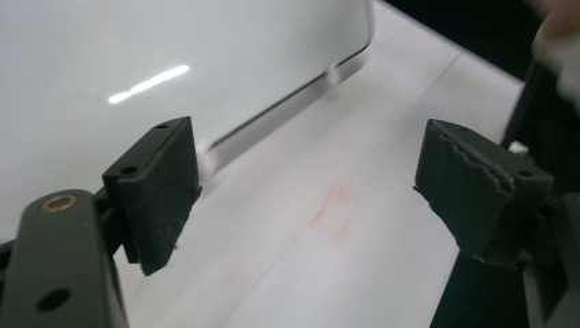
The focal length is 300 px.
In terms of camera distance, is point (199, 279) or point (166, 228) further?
point (199, 279)

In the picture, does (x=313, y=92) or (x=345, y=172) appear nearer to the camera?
(x=345, y=172)

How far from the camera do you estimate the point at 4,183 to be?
136 millimetres

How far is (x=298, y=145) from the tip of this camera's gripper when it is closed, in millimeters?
169

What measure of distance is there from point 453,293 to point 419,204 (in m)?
0.08

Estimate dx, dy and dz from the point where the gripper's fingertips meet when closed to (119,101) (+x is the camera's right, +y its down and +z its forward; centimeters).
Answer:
(-10.2, -3.1, 6.0)

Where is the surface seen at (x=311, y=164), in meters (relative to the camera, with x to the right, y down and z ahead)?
(0.019, 0.000, 0.267)

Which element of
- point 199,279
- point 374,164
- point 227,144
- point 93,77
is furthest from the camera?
point 374,164

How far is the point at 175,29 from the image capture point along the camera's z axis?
0.19 metres

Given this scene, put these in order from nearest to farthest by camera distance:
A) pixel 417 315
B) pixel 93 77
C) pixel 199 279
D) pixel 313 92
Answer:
pixel 93 77 < pixel 199 279 < pixel 417 315 < pixel 313 92

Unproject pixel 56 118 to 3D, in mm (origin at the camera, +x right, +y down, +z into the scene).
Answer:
(-117, -23, 148)

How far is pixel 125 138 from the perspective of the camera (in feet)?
0.56

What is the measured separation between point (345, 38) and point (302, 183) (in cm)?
17.9

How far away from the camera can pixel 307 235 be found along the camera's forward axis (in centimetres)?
22.4

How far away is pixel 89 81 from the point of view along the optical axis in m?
0.16

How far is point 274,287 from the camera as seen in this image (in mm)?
196

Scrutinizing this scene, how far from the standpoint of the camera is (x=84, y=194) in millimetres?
70

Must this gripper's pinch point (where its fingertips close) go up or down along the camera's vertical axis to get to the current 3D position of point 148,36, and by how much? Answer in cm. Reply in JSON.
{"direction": "up", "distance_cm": 7.1}

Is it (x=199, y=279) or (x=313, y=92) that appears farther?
(x=313, y=92)

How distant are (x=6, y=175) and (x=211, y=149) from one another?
0.354 feet

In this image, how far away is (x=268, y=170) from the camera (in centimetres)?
25.1

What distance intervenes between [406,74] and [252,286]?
34.7cm

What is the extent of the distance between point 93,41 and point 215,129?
8.8 cm

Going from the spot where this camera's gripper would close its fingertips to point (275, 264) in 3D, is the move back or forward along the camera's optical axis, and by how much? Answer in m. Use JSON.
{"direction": "forward", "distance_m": 0.097}

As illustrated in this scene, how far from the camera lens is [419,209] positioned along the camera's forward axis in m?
0.27

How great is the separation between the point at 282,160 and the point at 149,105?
11.7 cm

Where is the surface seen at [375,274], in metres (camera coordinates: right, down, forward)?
(0.063, 0.082, 0.220)
